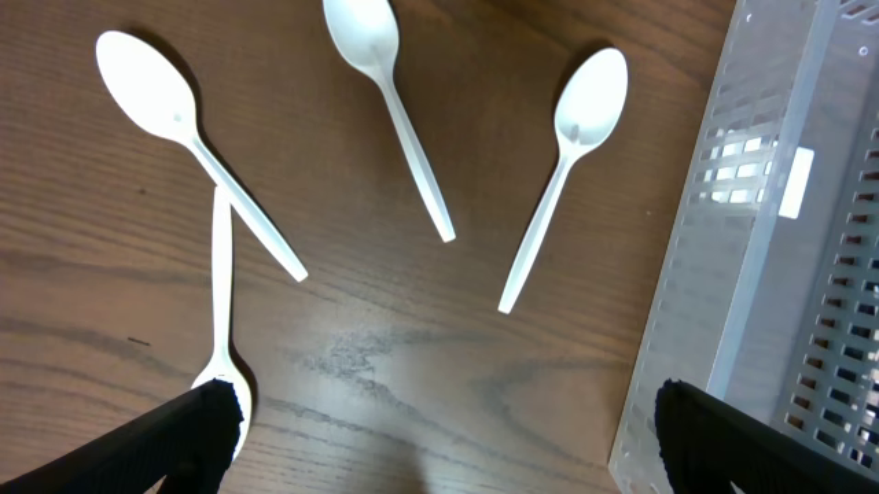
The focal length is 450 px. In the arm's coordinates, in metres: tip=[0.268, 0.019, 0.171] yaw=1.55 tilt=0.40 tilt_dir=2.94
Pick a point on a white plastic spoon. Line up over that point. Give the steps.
White plastic spoon: pixel (147, 87)
Spot straight below the gripper: (418, 282)
Error right in the image ≈ -0.153 m
Error up in the image ≈ 0.111 m
Image right, in the arm's axes = (cos(yaw), sin(yaw)) = (cos(1.55), sin(1.55)) = (0.021, 1.000)
Image up, in the arm's axes = (-sin(yaw), cos(yaw)) = (-1.000, 0.021)
Move = error right × image right + error up × image up = -0.153 × (0.021, 1.000) + 0.111 × (-1.000, 0.021) = (-0.114, -0.151) m
Goal = tip + move = (0.268, 0.019) + (-0.114, -0.151) = (0.154, -0.132) m
Distance to move = √((-0.114)² + (-0.151)²) = 0.189 m
Lined up to begin with (within 0.02 m)? 0.189 ≥ 0.02, so no
